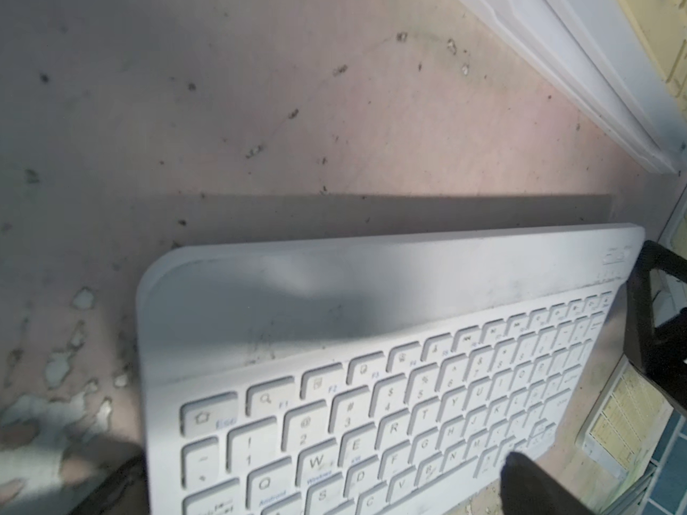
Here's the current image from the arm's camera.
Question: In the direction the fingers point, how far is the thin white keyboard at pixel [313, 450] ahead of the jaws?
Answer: approximately 0.7 inches

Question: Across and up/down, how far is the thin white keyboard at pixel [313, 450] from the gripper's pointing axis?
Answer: left by 0.2 inches, down by 0.8 inches

